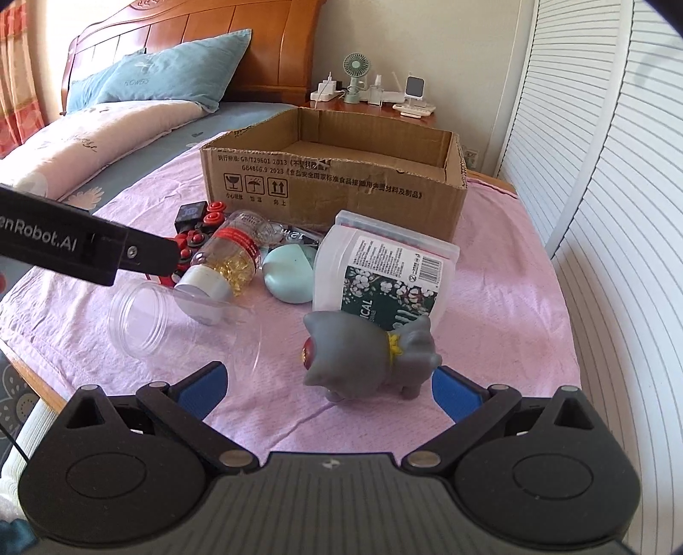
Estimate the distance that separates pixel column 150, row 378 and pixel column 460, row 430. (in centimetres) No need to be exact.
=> 19
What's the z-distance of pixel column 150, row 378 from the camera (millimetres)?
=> 182
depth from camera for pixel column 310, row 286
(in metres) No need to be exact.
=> 0.23
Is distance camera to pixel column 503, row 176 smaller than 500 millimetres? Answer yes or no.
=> no
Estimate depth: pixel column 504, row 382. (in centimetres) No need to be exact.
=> 20
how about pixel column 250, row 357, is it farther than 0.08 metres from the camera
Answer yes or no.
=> yes
